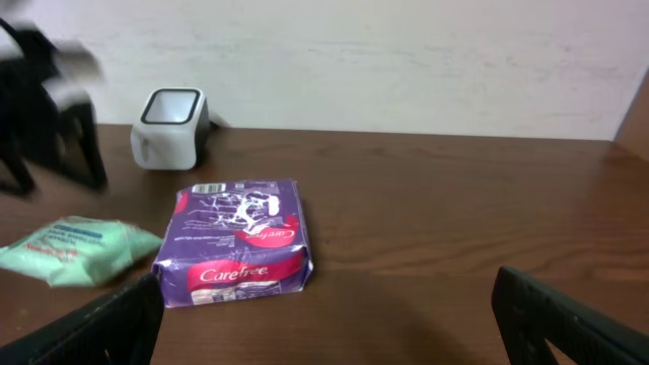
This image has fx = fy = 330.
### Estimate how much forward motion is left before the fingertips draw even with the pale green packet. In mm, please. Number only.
165

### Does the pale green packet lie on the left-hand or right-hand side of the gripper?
left

